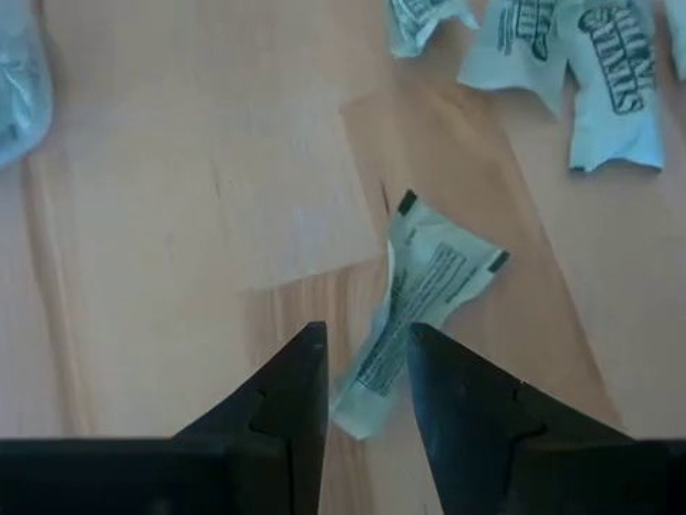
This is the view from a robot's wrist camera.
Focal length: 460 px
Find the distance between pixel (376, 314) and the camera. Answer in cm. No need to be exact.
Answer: 12
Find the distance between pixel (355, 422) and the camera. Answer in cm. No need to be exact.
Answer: 12
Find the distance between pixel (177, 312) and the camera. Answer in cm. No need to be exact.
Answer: 13
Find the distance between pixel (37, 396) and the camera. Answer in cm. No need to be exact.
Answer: 13
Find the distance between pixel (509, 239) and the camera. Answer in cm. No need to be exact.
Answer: 13
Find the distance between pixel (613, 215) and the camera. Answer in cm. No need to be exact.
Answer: 13
